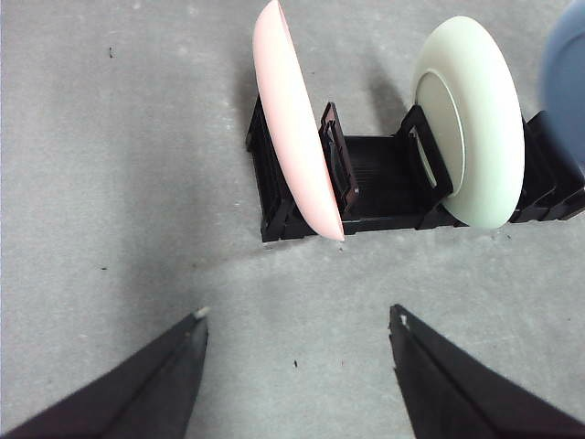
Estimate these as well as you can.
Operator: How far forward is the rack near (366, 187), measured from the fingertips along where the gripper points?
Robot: Something like 33.3 centimeters.
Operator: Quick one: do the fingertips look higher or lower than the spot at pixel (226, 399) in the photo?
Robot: The fingertips are higher in the photo.
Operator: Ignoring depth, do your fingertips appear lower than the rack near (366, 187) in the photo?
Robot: Yes.
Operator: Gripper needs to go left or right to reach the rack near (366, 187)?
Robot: Right, judging by the image.
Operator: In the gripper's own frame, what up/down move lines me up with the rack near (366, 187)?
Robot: The gripper should go 5.4 centimeters down.
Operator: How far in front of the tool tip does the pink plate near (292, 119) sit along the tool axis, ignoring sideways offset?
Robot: 17.2 centimeters from the fingertips.
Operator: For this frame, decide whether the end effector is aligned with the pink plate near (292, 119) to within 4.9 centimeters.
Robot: Yes.
